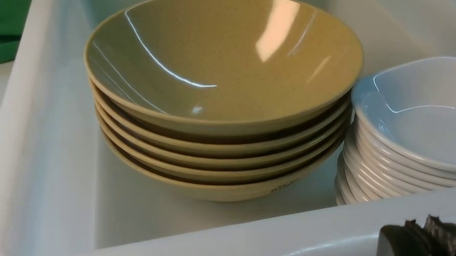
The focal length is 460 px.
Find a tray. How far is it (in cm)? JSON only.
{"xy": [48, 240], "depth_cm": 28.9}
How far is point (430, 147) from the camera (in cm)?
33.5
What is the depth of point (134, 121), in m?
0.336
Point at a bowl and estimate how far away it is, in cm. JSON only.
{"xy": [224, 63], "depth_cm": 47.6}
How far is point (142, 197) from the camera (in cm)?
45.3
